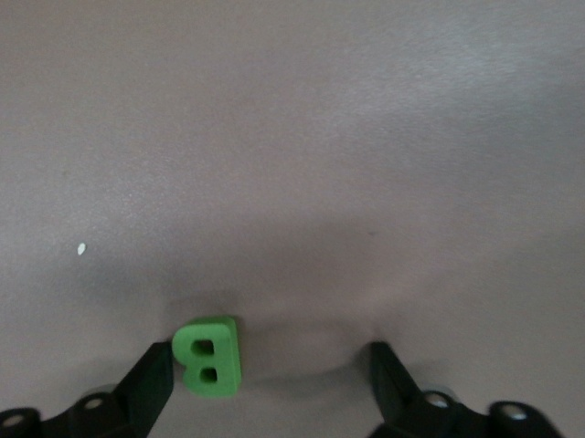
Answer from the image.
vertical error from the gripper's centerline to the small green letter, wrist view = 1.0 cm up
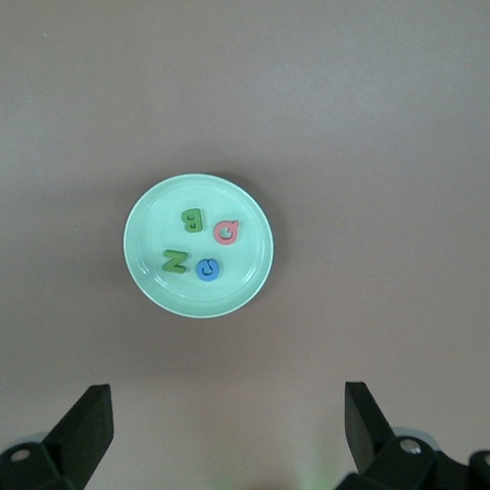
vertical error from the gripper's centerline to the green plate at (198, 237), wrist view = 2.8 cm up
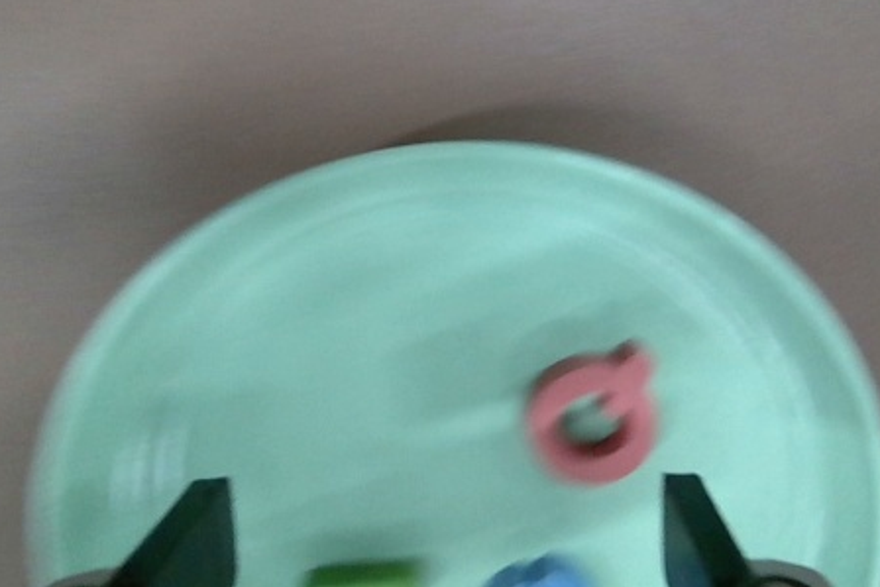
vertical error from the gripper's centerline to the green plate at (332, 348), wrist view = 2.5 cm up
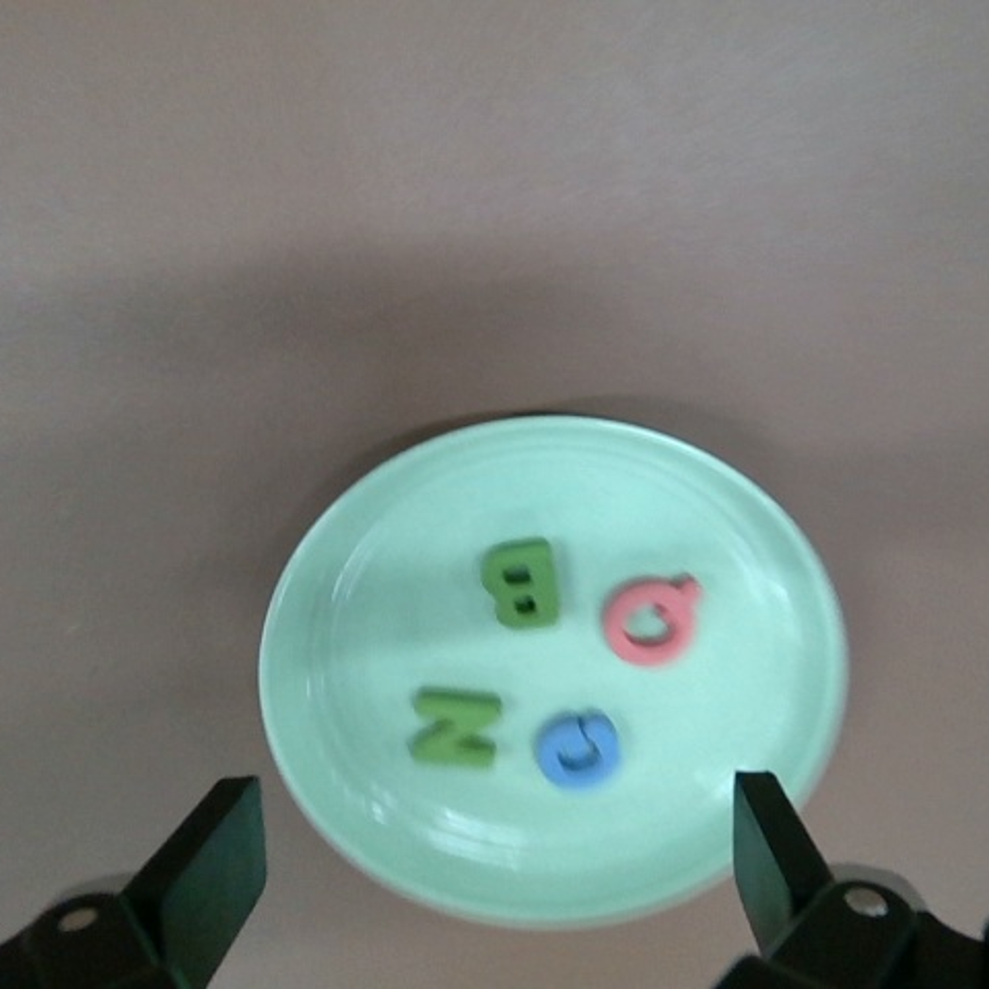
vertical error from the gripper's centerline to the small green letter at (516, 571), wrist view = 2.1 cm up
